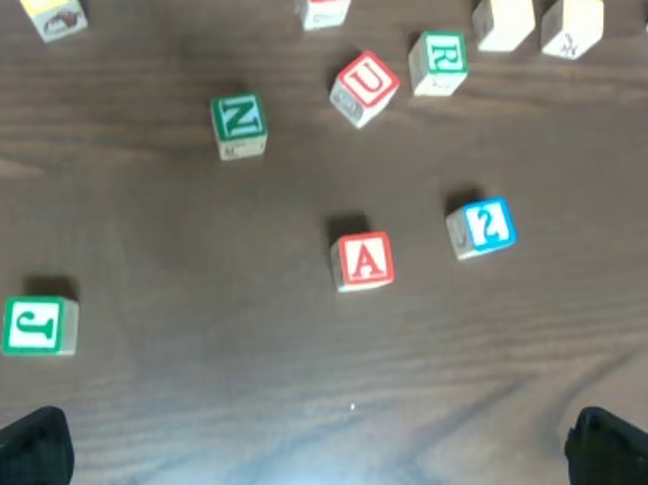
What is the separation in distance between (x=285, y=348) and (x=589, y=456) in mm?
255

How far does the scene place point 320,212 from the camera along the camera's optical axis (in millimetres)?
350

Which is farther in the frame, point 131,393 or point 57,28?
point 57,28

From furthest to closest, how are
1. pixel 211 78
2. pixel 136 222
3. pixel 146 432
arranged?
1. pixel 211 78
2. pixel 136 222
3. pixel 146 432

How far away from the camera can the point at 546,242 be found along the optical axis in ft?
1.22

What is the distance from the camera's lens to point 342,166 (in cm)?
35.8

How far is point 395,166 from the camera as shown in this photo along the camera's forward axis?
14.36 inches

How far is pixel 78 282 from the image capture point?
1.039 ft

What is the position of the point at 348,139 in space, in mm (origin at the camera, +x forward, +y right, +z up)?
(363, 16, 69)

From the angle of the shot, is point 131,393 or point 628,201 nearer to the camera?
point 131,393

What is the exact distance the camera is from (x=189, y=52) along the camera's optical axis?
1.167ft

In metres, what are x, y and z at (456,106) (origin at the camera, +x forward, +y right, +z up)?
(0.381, 0.093, 0.095)

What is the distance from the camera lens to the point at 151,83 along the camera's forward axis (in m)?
0.35

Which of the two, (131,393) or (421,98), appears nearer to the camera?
(131,393)

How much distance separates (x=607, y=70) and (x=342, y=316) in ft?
0.91

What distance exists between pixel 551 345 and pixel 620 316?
5.7 centimetres

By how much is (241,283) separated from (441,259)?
13.2cm

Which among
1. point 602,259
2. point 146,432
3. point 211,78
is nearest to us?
point 146,432

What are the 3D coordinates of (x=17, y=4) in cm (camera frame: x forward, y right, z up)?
(34.3, -19.8, 15.4)

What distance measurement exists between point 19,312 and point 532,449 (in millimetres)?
317

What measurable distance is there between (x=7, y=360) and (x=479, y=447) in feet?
0.95

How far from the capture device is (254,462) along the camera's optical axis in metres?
0.32

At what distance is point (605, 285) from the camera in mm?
374
